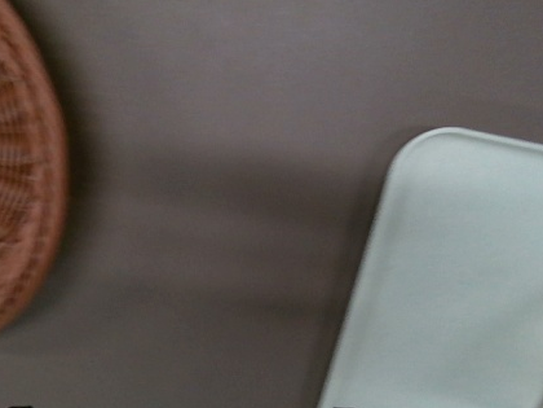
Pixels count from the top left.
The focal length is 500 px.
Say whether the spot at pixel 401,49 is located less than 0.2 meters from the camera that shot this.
no
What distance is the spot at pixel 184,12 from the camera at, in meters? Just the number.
0.320
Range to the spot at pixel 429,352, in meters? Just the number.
0.369
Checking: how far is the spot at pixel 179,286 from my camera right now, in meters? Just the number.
0.363
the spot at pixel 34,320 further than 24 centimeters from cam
yes
